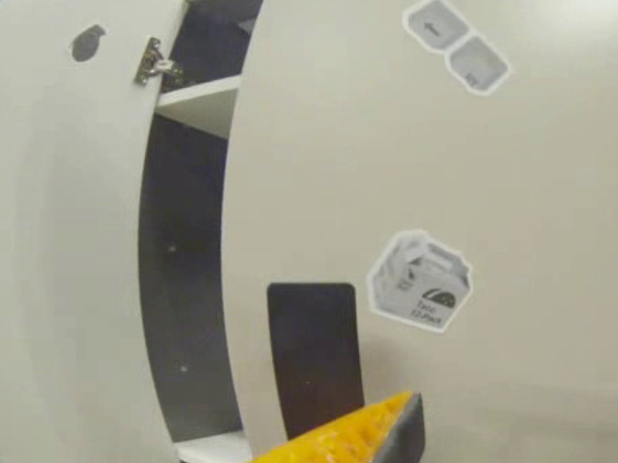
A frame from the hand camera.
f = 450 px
What's the camera depth reading for the spot at pixel column 526, row 129?
Answer: 0.239m.
What's the range from the camera to the spot at pixel column 591, row 417?
Answer: 0.208m.
Which one is less deep in the scene, the spot at pixel column 437, row 260 or the spot at pixel column 145, row 306?
Answer: The spot at pixel column 437, row 260.
What depth does the camera see the spot at pixel column 190, row 276 at?
Answer: 0.538m.
What distance separates the spot at pixel column 179, row 228 from the camera?
Answer: 0.527m.
what is distance of the spot at pixel column 514, row 81 to the camera
Answer: 0.245m.
